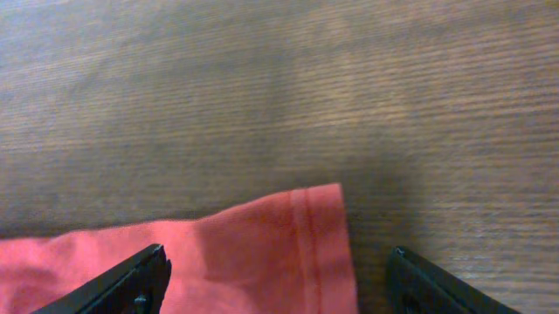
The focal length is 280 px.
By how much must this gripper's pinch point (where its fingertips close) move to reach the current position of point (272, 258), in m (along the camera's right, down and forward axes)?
(-0.002, 0.006, 0.017)

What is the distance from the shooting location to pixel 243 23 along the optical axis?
15.9 centimetres

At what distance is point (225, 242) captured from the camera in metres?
0.117

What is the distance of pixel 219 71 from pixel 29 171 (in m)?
0.120

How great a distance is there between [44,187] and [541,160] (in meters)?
0.226

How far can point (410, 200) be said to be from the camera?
10.9 cm

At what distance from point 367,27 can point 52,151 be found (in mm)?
182

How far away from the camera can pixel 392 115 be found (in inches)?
4.80

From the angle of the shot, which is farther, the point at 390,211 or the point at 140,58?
the point at 140,58

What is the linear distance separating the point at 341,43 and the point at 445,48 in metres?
0.047

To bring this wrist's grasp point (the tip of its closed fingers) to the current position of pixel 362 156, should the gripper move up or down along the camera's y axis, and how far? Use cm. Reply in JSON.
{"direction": "up", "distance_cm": 3.5}

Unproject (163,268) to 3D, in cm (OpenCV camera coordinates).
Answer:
(-3.7, 3.7, 9.2)

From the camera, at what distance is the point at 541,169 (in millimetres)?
103

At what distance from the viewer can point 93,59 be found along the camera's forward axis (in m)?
0.176

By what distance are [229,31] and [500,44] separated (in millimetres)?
132

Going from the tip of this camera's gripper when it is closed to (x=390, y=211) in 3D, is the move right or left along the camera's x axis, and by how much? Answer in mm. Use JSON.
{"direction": "right", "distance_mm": 44}

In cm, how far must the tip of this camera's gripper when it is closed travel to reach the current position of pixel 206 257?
3.8

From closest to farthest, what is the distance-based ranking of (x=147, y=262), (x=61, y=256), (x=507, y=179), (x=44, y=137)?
(x=147, y=262), (x=507, y=179), (x=61, y=256), (x=44, y=137)

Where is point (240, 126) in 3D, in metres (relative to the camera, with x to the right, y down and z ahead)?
(-0.017, -0.015, 0.136)

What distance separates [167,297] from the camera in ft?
0.386

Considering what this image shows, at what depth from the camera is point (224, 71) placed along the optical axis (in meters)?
0.150

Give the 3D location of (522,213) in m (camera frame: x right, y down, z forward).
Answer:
(0.087, 0.020, 0.099)

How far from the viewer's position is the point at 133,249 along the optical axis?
0.127 meters

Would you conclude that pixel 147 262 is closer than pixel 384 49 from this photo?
Yes

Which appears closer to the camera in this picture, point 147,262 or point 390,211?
point 147,262

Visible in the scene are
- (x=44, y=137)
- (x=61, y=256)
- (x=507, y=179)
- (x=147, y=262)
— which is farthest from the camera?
(x=44, y=137)
